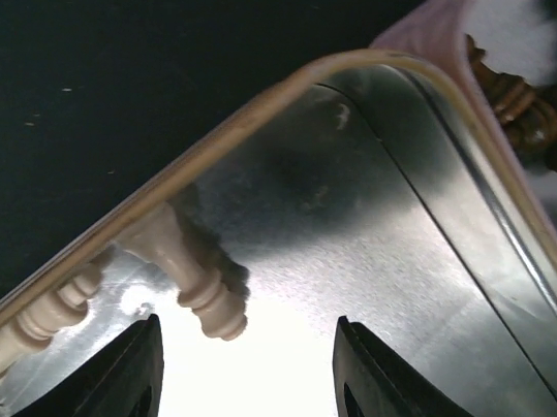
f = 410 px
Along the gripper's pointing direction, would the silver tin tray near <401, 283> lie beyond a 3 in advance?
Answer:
no
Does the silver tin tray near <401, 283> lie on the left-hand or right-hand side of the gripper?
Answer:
right
